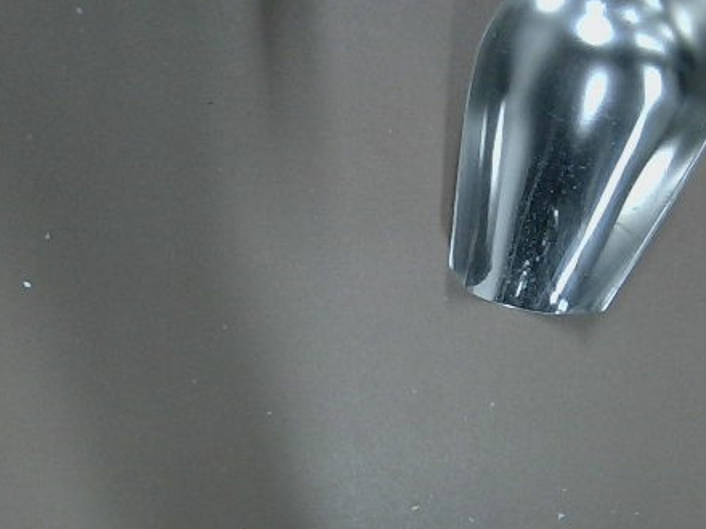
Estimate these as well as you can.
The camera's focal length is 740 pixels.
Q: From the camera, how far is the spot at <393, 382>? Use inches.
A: Roughly 13.1 in from the viewpoint.
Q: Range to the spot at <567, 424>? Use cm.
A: The spot at <567, 424> sits about 33.4 cm away.
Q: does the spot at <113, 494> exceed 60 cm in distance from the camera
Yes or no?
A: no
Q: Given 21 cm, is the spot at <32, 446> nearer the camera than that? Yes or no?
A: no
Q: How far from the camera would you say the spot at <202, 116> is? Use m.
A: The camera is 0.317 m from the spot at <202, 116>.
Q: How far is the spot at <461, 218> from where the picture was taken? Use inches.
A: About 12.2 in from the camera.
